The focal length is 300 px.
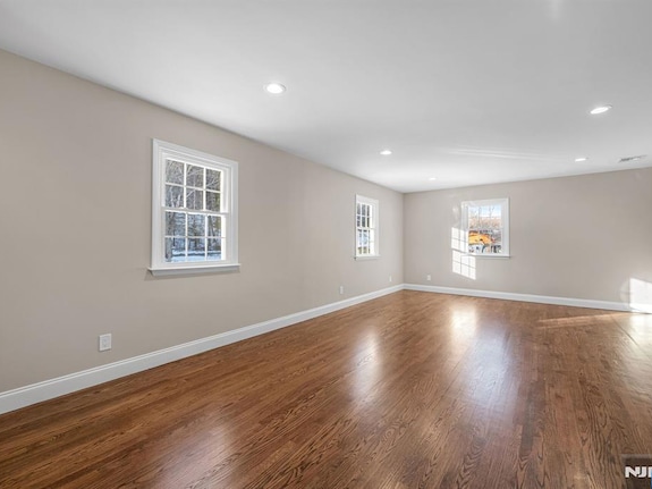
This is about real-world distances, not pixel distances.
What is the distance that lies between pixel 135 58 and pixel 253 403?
109 inches

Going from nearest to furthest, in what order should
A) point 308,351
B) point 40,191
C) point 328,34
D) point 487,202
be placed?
point 328,34, point 40,191, point 308,351, point 487,202

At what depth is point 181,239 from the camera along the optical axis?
332cm

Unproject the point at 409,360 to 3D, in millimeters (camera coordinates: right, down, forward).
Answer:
(873, 1200, 3104)

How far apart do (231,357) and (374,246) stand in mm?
4266

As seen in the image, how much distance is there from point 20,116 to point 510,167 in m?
6.28

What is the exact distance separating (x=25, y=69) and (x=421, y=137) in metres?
3.84

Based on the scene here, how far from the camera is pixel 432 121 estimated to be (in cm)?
337

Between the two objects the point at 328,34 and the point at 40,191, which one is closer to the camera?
the point at 328,34

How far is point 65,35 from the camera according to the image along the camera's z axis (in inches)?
81.2

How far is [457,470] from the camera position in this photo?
62.7 inches

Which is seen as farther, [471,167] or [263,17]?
[471,167]

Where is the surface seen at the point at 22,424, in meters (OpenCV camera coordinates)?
(-2.05, 1.22, 2.07)

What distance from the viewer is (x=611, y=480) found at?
1498 millimetres

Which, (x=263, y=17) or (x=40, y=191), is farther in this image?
(x=40, y=191)

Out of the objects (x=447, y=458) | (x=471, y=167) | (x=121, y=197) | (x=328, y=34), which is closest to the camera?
(x=447, y=458)

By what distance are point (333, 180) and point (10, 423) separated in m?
4.77

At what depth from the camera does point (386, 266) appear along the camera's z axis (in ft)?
23.4

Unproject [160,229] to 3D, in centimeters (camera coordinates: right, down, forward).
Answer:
(-168, -15, 308)

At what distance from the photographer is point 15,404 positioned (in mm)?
2252

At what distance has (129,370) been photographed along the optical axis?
9.32 ft

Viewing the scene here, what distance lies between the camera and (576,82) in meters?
2.49

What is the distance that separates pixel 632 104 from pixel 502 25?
2122mm
